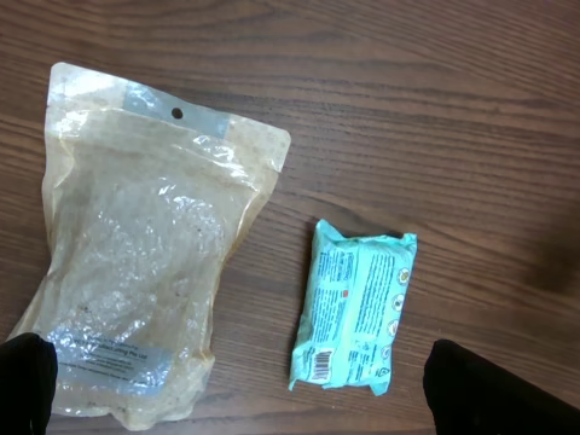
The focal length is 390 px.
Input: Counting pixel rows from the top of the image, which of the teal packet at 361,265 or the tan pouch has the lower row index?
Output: The tan pouch
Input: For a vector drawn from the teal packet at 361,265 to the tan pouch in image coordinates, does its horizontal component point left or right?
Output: Left
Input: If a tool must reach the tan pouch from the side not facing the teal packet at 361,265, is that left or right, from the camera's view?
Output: Left
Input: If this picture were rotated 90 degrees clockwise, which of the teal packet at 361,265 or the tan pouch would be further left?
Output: The teal packet
